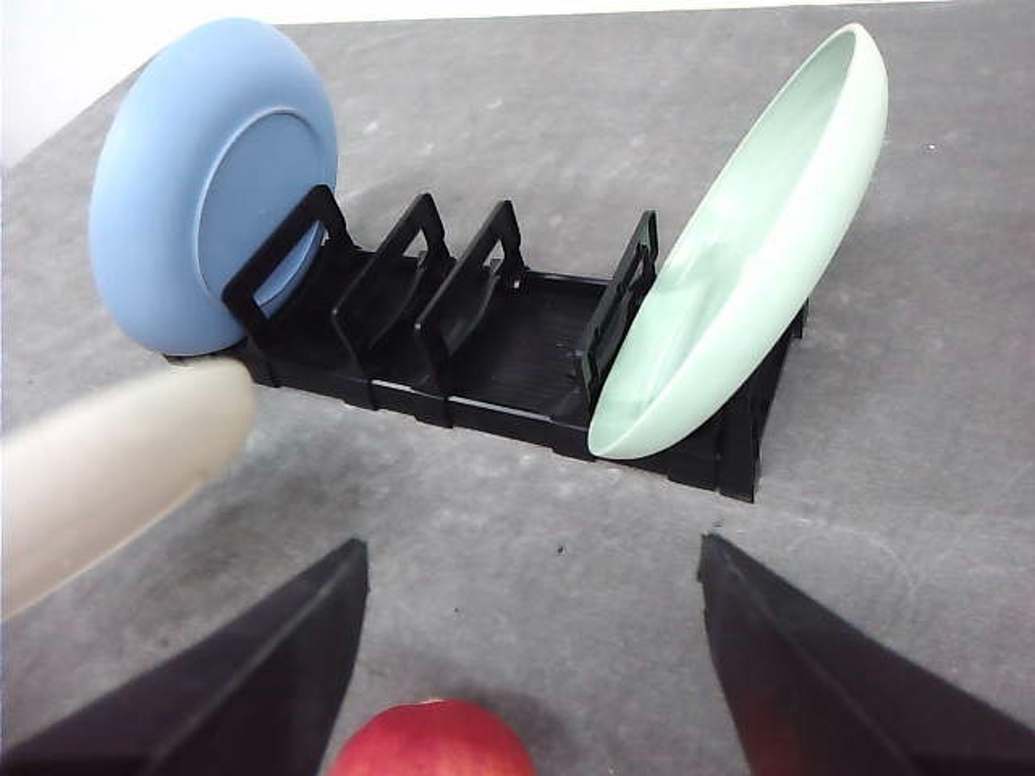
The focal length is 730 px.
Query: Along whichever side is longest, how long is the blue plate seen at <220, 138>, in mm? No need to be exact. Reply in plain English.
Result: It comes to about 174 millimetres.
